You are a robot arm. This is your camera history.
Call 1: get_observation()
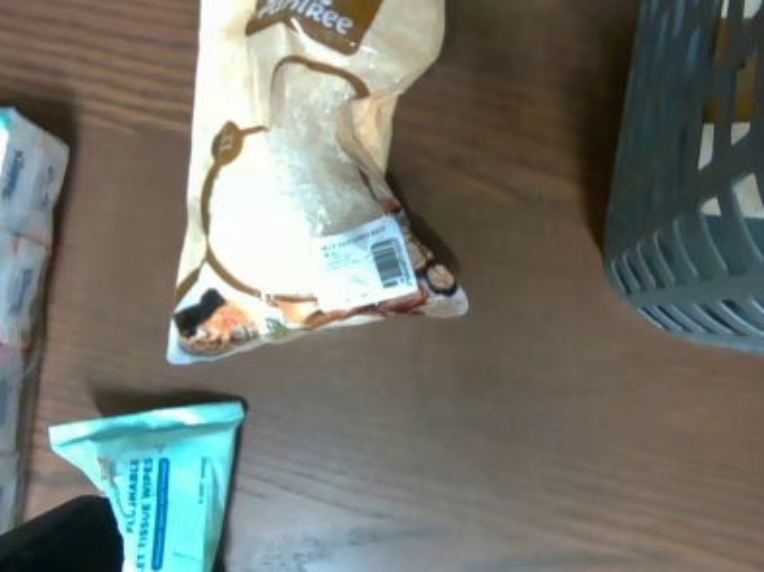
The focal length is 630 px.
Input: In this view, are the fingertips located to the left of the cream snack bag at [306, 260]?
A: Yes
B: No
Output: B
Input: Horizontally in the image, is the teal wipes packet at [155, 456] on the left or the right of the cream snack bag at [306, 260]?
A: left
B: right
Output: A
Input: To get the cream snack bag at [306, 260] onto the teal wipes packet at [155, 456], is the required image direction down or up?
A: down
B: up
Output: A
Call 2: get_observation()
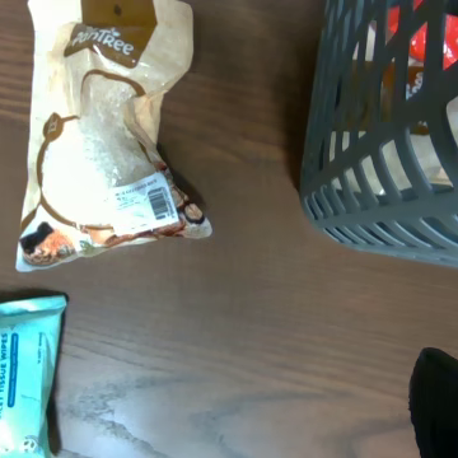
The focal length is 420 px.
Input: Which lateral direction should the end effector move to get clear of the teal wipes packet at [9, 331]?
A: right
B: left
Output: A
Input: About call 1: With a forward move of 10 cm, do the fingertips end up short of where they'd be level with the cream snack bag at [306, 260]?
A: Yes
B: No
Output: A
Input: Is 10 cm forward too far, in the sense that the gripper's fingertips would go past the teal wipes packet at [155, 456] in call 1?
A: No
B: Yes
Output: A
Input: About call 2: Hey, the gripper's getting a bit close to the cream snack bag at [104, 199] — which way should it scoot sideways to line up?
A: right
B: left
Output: B
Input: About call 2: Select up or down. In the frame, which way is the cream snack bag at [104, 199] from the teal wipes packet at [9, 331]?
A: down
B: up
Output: B
